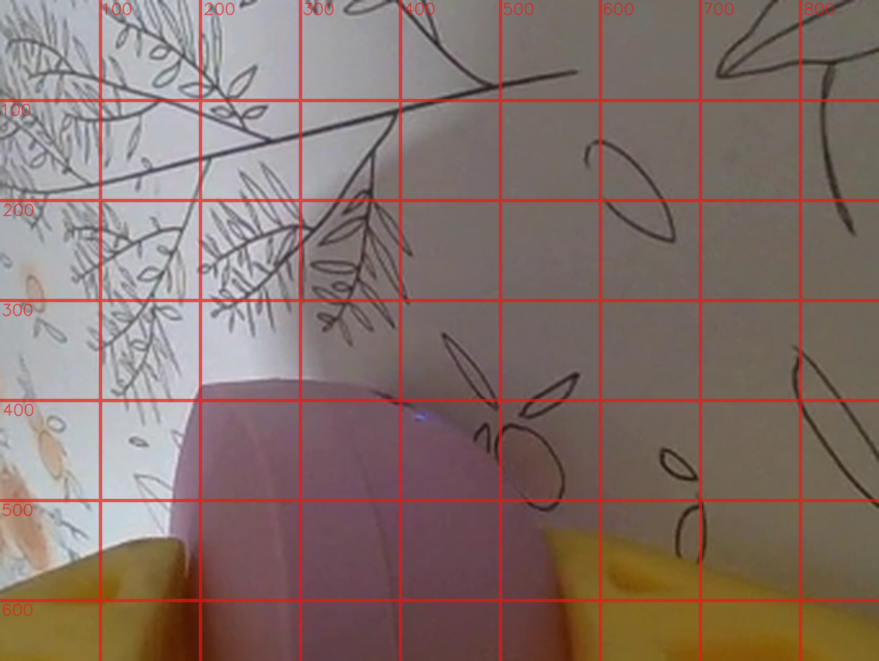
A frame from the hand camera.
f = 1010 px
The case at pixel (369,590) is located 0.02 m from the end effector's fingertips.
